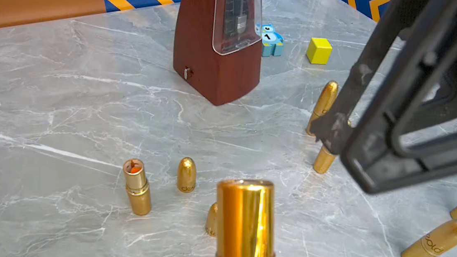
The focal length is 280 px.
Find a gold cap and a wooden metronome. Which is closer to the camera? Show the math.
Gold cap: pixel (451, 233), depth ≈ 23.7 cm
Wooden metronome: pixel (217, 33), depth ≈ 32.6 cm
Depths: 23.7 < 32.6
Closer to the camera: gold cap
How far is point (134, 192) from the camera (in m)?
0.238
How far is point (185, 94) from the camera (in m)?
0.380
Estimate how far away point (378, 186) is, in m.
0.078
